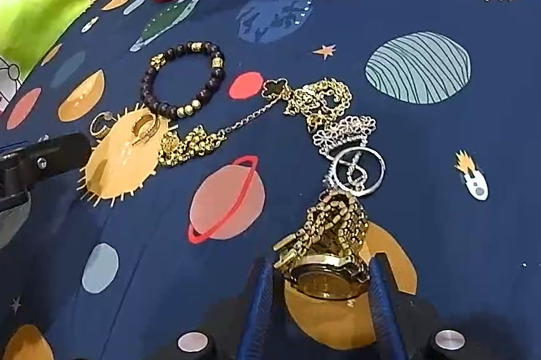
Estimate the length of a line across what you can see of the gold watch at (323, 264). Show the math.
True size: about 3.4 cm
Edge pixels: (299, 291), (366, 217)
Apparent size = sqrt((366 - 299)^2 + (291 - 217)^2) = 100 px
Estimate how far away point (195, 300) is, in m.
0.138
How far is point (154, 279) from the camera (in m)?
0.148
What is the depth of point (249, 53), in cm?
20.9
